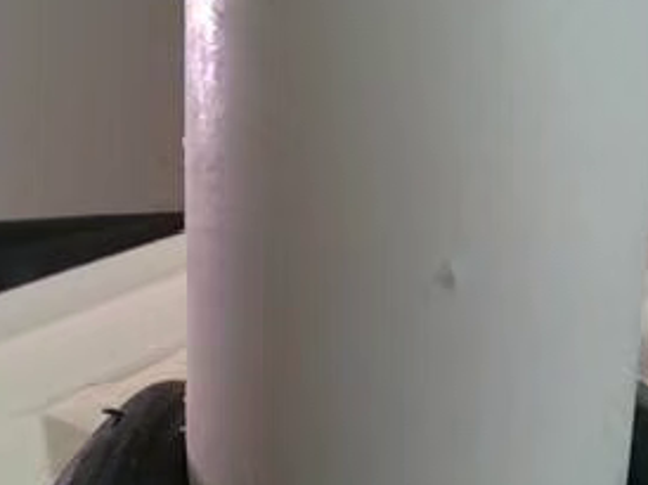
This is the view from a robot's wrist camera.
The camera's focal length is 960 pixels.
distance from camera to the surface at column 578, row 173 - 64 mm.
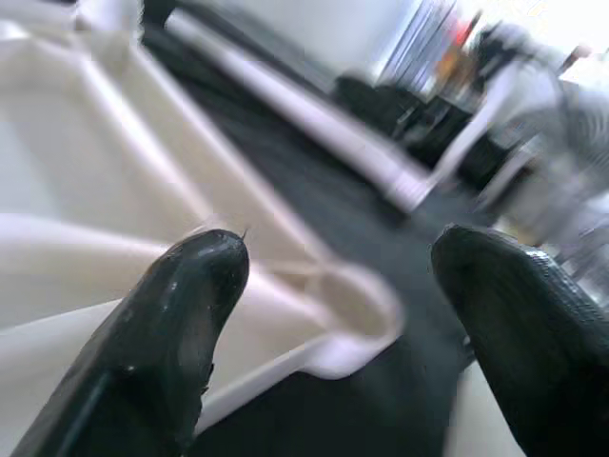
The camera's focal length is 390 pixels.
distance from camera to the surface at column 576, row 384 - 59 mm.
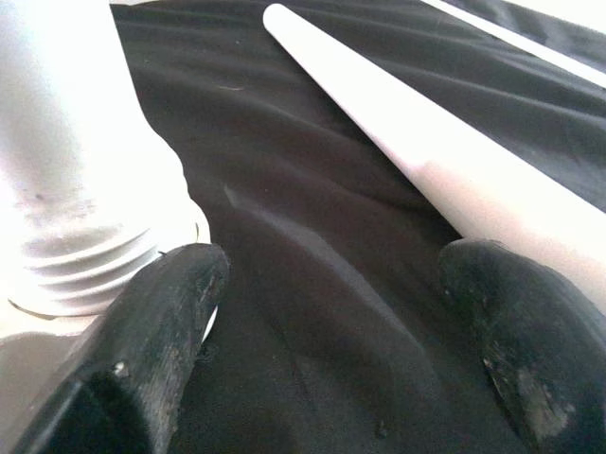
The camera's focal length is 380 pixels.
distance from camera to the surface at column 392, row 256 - 152 mm.
